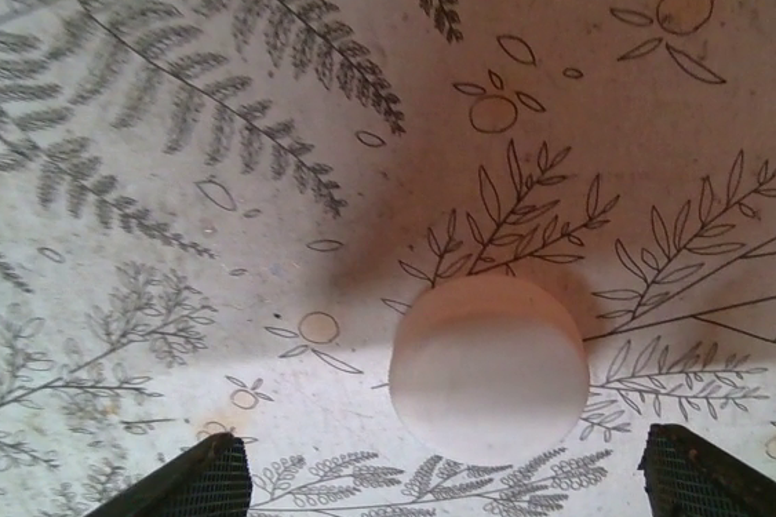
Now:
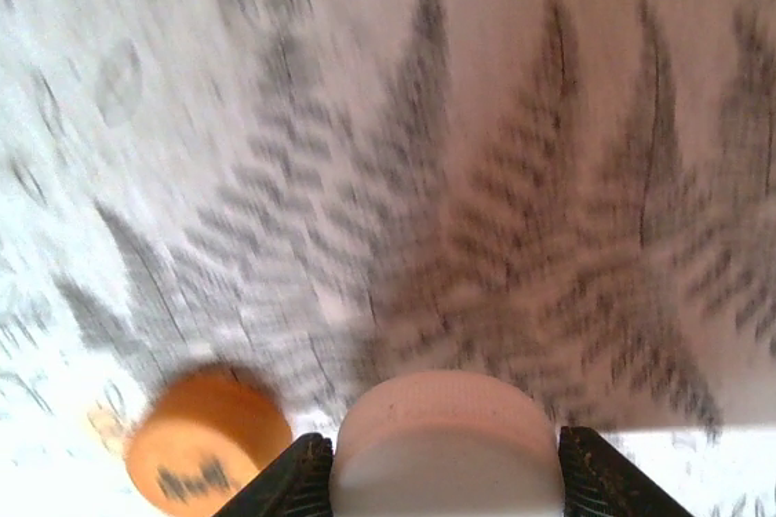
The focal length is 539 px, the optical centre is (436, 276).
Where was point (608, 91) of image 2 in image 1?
out of view
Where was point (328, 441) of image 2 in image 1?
on the gripper
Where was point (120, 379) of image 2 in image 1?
out of view
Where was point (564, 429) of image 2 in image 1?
on the gripper
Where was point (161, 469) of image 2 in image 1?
out of view
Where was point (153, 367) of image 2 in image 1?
out of view
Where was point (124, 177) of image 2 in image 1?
out of view
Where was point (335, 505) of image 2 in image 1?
on the gripper
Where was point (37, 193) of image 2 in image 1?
out of view
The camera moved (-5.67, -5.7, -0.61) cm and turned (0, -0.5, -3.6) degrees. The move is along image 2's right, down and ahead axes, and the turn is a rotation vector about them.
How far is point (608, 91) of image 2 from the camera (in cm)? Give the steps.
In image 1: out of view, so can't triangulate
Estimated depth ~ 7.7 cm
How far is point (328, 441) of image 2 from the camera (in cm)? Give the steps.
In image 1: it moves with the camera, so can't triangulate
Estimated depth ~ 9.2 cm
